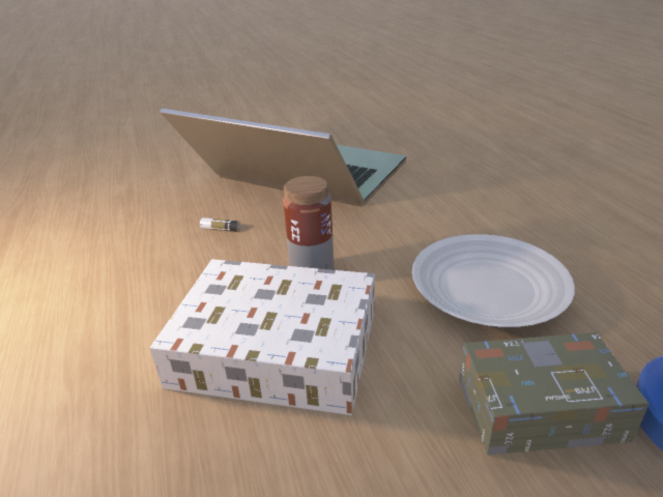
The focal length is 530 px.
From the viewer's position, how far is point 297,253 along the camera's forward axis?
0.709 metres

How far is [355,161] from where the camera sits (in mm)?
1069

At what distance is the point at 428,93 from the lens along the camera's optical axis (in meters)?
1.462

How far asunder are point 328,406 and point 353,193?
43.1cm

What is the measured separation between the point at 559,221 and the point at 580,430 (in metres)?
0.449

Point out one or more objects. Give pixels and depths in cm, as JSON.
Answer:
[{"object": "jar", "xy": [309, 223], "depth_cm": 67.9}, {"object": "laptop", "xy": [284, 155], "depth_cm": 86.0}, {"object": "box", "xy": [549, 393], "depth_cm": 49.4}, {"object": "battery", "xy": [220, 225], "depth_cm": 86.9}]

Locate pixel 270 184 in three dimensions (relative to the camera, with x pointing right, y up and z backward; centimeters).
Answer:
(-11.4, 12.0, -99.8)

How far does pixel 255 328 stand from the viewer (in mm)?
576

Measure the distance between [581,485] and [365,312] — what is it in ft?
0.862

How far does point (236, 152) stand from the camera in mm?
920

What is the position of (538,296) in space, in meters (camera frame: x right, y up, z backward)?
(0.271, -0.063, -0.694)

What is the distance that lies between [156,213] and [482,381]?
654 mm

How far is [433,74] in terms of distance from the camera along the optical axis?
1627mm

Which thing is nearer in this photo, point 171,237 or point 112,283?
point 112,283

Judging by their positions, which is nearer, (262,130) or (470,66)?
(262,130)

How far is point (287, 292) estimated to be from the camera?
0.628 m

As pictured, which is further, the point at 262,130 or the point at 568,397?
the point at 262,130

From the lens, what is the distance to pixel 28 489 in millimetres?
495
